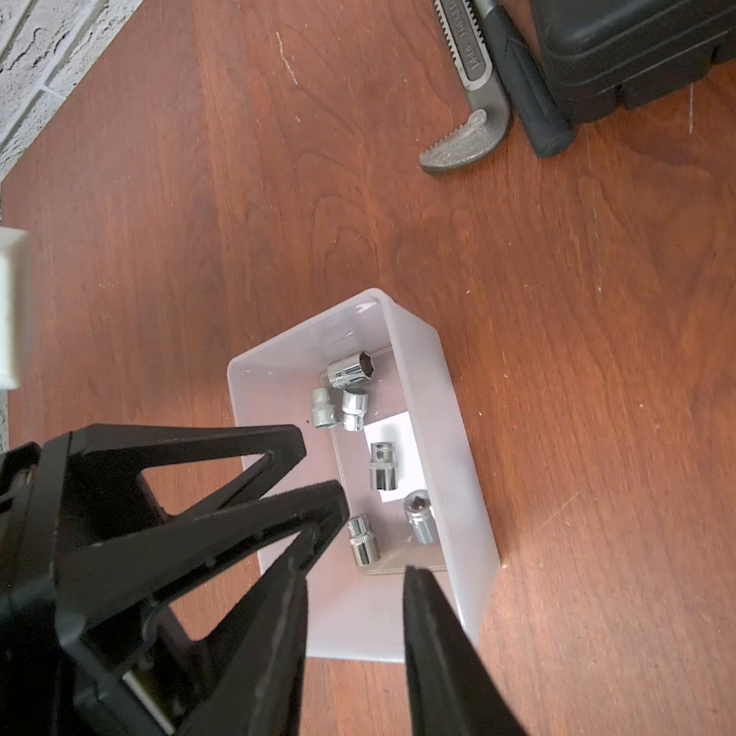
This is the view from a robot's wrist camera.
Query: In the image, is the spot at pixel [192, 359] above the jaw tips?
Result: Yes
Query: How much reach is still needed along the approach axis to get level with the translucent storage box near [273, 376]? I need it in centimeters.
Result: 16.2 cm
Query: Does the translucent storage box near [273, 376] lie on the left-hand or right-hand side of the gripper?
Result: Left
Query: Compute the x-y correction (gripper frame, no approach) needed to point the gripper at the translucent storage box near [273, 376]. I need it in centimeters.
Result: Left 5.4 cm; down 3.4 cm
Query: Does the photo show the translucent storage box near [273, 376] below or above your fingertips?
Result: Above
